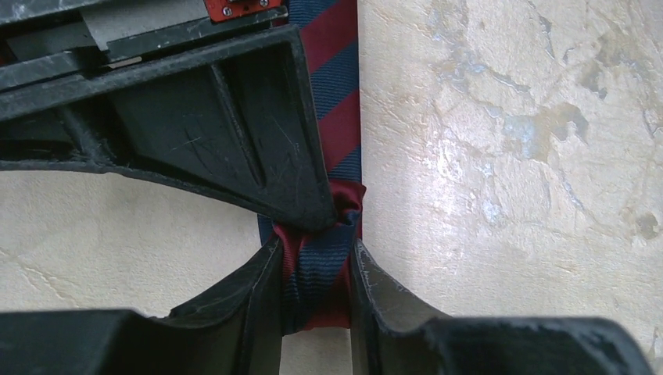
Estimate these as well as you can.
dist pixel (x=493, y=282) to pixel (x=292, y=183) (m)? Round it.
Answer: 0.11 metres
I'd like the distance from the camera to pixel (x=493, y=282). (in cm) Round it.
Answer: 16 centimetres
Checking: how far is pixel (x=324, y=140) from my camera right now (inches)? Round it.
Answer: 6 inches
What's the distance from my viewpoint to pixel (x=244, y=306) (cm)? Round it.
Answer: 8 centimetres
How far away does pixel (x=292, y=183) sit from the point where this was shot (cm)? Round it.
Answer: 12 centimetres
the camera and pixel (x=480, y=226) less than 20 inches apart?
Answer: yep
